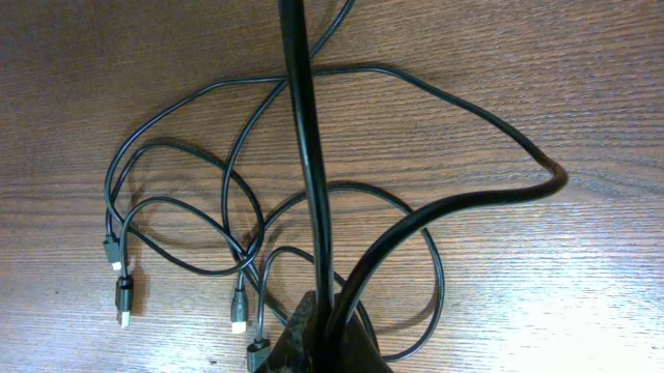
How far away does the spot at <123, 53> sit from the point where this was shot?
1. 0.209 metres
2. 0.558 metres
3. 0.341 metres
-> 1
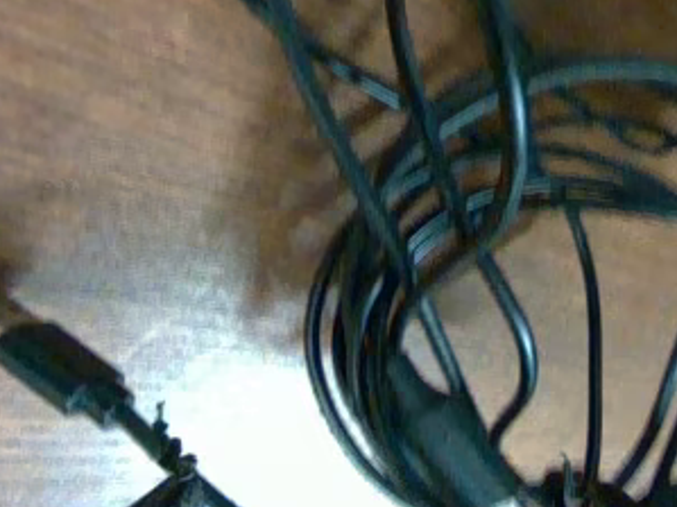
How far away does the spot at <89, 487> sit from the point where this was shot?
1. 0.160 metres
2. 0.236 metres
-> 1
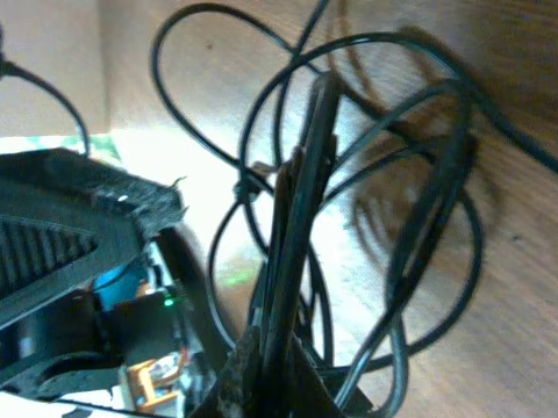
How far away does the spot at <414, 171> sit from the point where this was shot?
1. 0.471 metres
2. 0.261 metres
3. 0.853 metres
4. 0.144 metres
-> 4
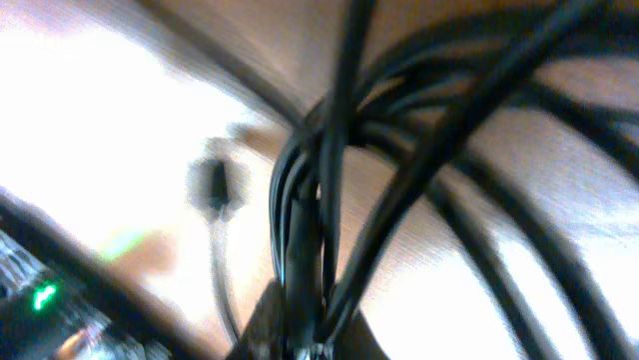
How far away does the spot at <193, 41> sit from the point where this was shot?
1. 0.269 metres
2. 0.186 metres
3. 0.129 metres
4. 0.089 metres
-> 3
